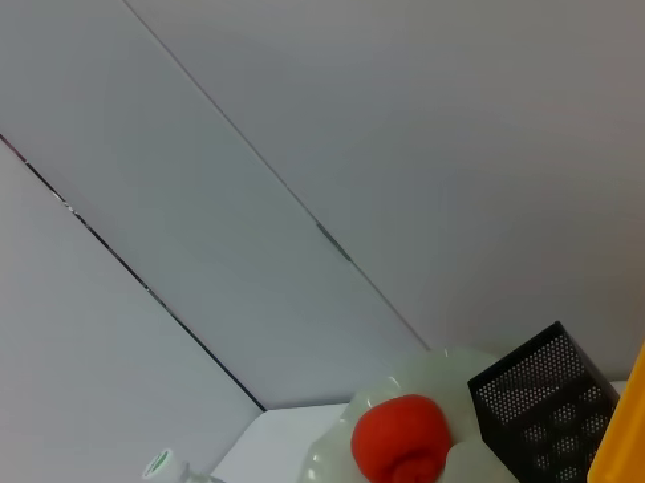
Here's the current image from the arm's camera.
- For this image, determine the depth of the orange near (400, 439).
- ~666 millimeters
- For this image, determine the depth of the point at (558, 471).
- ~466 millimeters
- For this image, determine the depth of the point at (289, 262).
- ~804 millimeters
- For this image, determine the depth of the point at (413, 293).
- ~713 millimeters
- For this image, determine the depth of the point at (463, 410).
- ~701 millimeters
